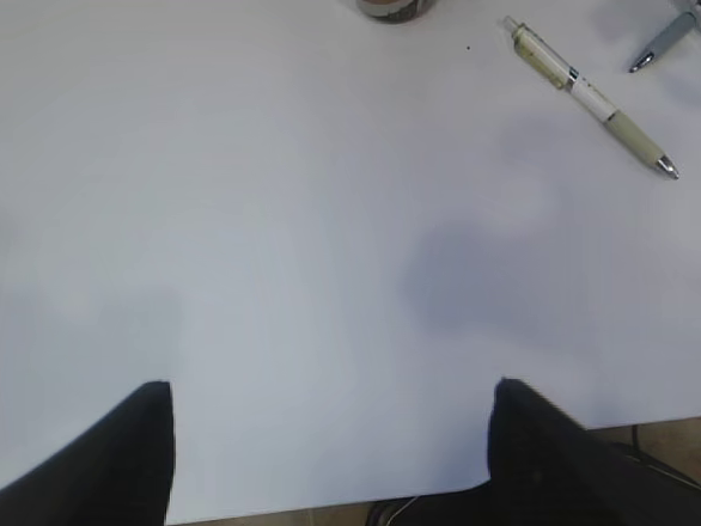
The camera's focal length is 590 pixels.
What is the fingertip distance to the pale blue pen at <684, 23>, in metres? 0.401 metres
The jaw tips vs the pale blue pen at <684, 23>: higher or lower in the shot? lower
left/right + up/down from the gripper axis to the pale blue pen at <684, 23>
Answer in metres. 0.232 metres to the right and 0.083 metres up
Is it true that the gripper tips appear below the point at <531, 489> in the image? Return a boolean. false
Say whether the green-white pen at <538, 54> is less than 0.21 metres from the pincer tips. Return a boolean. false
